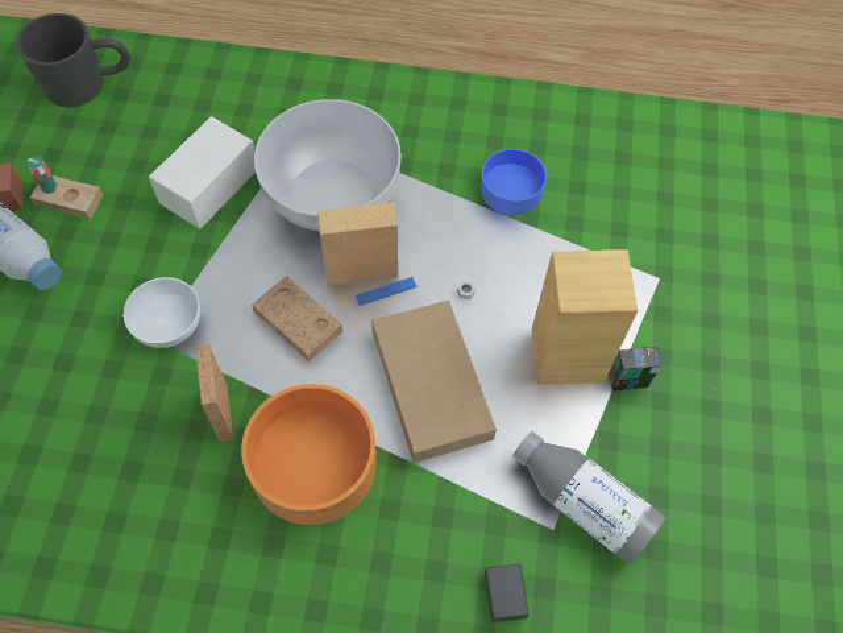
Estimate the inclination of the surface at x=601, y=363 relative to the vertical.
~0 deg.
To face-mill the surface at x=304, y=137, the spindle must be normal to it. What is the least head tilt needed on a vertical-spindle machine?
~60 deg.
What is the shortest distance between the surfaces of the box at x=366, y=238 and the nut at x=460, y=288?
~2.5 in.
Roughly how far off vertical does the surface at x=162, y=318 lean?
~90 deg.
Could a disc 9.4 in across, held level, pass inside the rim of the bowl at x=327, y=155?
No.
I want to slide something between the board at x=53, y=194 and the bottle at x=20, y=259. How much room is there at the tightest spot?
~1.1 in.
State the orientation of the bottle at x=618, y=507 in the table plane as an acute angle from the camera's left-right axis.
~40 deg.
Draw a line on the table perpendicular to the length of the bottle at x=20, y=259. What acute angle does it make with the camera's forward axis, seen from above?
~40 deg.
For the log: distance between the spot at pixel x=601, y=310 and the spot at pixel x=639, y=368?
~4.4 in.
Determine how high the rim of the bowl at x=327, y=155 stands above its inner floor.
~2.5 in.
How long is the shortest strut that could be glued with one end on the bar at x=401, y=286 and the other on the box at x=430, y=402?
~1.3 in.
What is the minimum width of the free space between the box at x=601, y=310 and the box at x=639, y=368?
~0.2 in.
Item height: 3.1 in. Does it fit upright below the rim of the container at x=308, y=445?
No.
